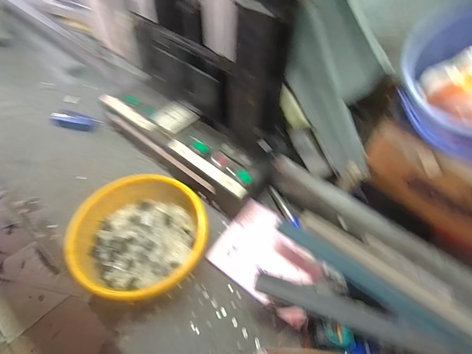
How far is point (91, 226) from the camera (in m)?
0.474
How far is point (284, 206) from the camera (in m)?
0.613
